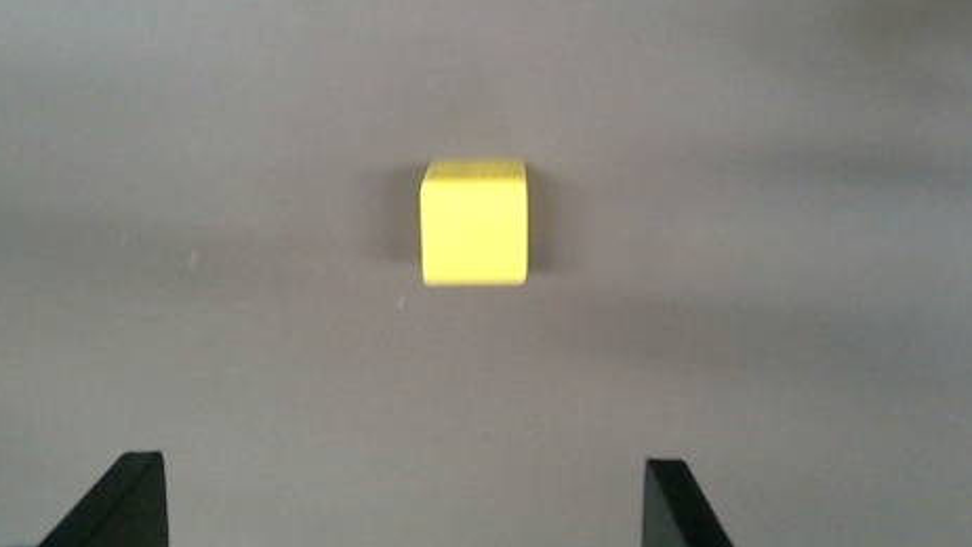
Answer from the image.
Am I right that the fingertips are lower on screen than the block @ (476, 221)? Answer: yes
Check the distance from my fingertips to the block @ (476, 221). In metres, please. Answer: roughly 0.222 m
